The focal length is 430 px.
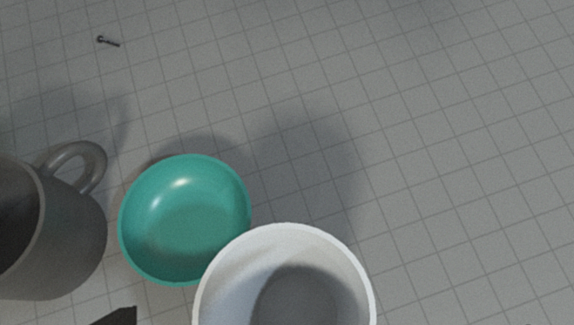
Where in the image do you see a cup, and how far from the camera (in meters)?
(284, 308), 0.312 meters

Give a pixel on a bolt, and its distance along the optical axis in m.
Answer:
[101,40], 0.408 m

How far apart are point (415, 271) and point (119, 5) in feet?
1.199

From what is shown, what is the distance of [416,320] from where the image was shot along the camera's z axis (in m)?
0.304

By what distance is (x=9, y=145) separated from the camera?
15.11 inches

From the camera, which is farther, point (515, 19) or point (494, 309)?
point (515, 19)

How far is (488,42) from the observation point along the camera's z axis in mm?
377

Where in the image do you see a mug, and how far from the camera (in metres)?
(8, 220), 0.355 metres

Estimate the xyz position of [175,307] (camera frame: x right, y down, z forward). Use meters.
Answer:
(-0.083, 0.109, 0.324)

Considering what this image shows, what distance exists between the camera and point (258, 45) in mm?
397

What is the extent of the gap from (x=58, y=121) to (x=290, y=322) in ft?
0.871

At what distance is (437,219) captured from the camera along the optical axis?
0.328 meters

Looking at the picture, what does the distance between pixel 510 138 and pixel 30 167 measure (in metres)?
0.356

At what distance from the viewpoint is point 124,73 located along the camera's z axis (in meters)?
0.399

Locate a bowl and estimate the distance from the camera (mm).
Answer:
(181, 218), 343 mm

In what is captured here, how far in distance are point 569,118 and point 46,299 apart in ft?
1.440

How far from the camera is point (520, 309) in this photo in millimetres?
300

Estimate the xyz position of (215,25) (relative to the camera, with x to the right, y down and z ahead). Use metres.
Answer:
(-0.067, -0.129, 0.408)

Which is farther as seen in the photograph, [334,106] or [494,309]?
[334,106]

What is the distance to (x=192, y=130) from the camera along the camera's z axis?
14.69 inches
